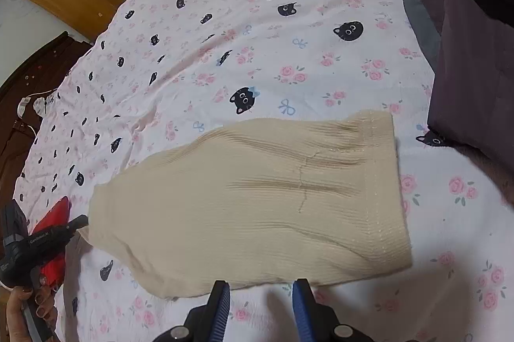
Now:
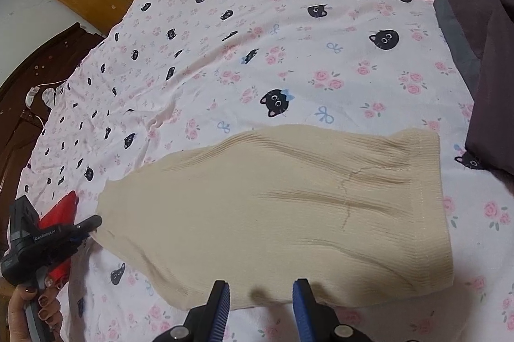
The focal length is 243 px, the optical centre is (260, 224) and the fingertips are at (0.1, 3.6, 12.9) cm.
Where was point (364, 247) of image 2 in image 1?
[320, 227]
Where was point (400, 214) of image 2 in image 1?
[354, 192]
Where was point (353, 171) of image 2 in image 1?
[309, 156]
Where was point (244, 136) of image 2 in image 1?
[214, 132]
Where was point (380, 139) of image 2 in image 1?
[333, 123]
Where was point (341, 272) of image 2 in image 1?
[301, 252]
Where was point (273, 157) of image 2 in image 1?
[239, 150]
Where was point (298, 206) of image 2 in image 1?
[261, 193]
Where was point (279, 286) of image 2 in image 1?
[247, 268]
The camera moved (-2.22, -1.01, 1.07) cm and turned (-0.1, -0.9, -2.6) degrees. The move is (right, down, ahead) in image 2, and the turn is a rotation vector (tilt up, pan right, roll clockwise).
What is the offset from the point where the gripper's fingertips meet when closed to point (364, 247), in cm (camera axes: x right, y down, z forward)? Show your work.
Match in image 1: (320, 227)
Lens distortion: too large to triangulate
Depth by eye ≈ 12.7 cm
Right of the camera ≈ 5.8 cm
Down from the camera ≈ 1.3 cm
From the fingertips = (right, down, depth) − fingertips = (5.8, 1.3, 12.7) − (0.1, 3.6, 12.9) = (5.7, -2.3, -0.2) cm
Would closing now pinch that exact spot? no
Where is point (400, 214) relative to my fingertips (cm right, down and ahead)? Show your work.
Match in image 1: (354, 192)
Lens distortion: too large to triangulate
Depth by eye ≈ 12.0 cm
Right of the camera ≈ 7.9 cm
Down from the camera ≈ -0.6 cm
From the fingertips = (right, down, depth) − fingertips = (7.9, -0.6, 12.0) − (0.1, 3.6, 12.9) = (7.8, -4.2, -0.9) cm
Would closing now pinch that exact spot? no
